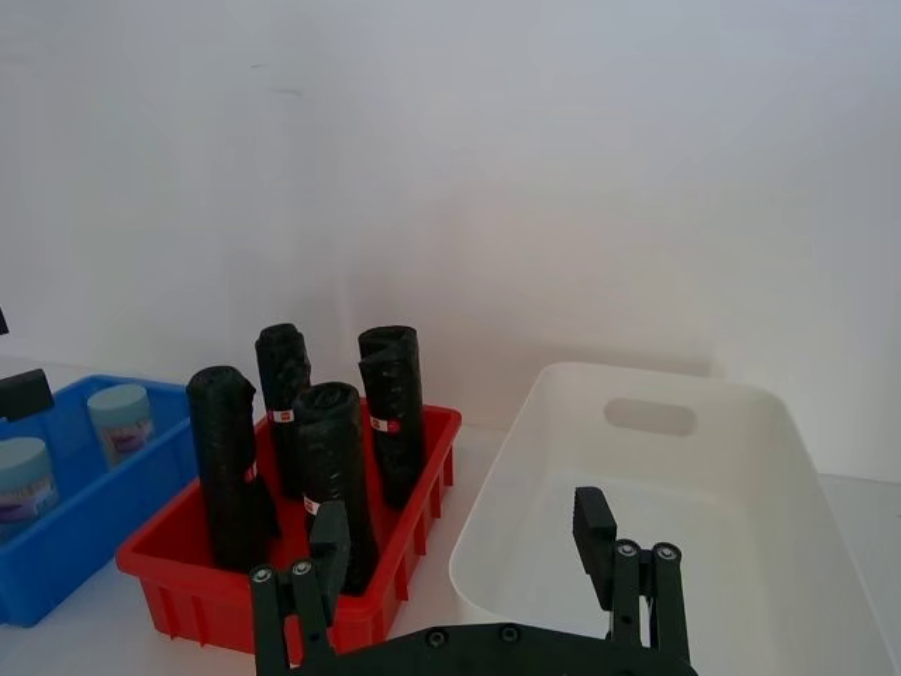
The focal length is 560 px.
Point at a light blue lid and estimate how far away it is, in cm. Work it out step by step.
Pixel: (23, 454)
Opposite edges: (26, 438), (26, 485)
Span in the image = 485 - 438 = 47 px
Physical span ≈ 3.9 cm
Depth = focal length × physical span / span in the image = 560 × 3.9 / 47 = 46.5 cm
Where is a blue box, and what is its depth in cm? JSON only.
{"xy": [66, 545], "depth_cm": 39.3}
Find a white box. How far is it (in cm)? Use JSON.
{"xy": [698, 461], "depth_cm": 48.3}
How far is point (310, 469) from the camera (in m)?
0.343
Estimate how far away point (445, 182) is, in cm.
53.1
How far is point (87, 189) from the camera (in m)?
0.650
